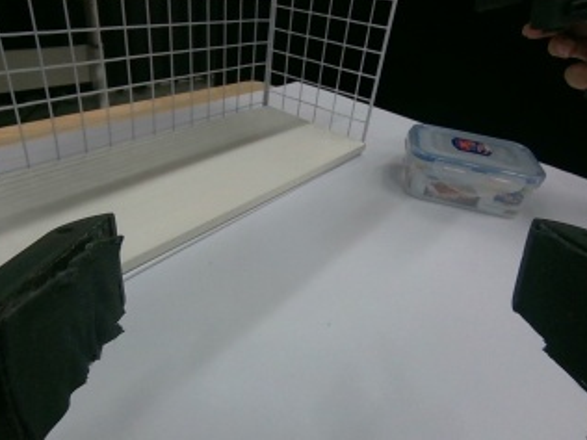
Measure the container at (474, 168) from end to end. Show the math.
Physical span ≈ 12.4 cm
Edge pixels: (403, 156), (539, 187)
Span in the image = √((539 - 403)² + (187 - 156)²) = 139 px
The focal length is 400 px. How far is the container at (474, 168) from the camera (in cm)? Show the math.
Depth = focal length × physical span / span in the image = 400 × 12.4 / 139 = 35.7 cm
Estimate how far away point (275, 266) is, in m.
0.29
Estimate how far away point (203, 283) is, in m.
0.27
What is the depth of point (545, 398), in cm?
22.5
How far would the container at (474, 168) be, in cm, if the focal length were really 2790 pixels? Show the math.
Depth = focal length × physical span / span in the image = 2790 × 12.4 / 139 = 248.9 cm
